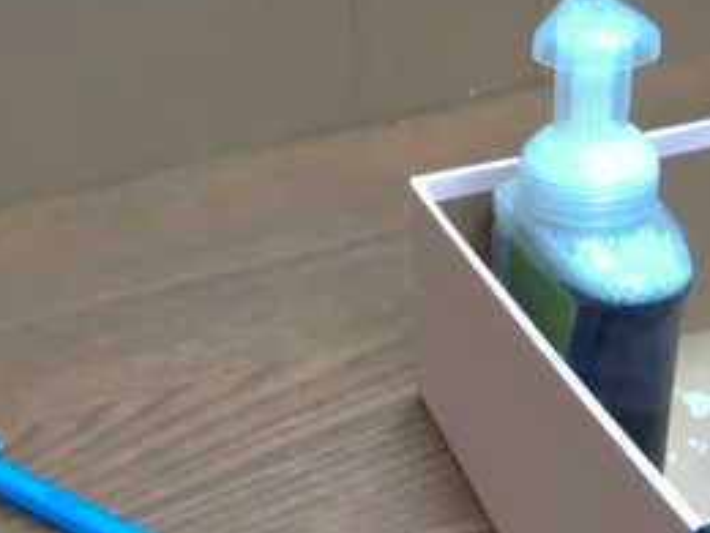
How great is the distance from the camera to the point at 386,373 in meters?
0.403

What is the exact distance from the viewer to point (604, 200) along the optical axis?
0.918 ft

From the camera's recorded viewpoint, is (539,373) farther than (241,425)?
No

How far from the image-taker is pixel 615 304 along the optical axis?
28.0 cm

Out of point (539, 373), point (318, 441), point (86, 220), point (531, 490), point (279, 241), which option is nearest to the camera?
point (539, 373)

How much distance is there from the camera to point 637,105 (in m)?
0.637

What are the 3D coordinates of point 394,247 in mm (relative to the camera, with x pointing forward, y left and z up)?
(496, -20, 11)

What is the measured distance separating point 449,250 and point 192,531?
14.1 cm

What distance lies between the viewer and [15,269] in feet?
1.660

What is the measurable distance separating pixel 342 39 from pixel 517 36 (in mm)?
136

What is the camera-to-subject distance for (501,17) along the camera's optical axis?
25.67 inches

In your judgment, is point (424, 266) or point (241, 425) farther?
point (241, 425)

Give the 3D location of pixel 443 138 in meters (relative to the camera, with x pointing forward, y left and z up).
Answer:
(0.620, -0.059, 0.089)

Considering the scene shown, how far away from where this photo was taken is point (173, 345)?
430mm

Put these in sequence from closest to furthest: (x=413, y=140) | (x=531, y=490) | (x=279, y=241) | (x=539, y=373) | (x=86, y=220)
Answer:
(x=539, y=373) < (x=531, y=490) < (x=279, y=241) < (x=86, y=220) < (x=413, y=140)

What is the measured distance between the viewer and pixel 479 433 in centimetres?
31.8

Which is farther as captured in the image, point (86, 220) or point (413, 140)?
point (413, 140)

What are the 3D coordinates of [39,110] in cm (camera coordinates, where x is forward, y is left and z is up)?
(56.3, 20.8, 10.3)

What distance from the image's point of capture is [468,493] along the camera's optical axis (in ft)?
1.113

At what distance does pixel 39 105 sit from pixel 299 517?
35.6 cm

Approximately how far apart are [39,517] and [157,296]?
0.165 meters

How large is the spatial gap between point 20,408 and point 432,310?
0.644 feet

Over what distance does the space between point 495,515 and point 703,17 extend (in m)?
0.534
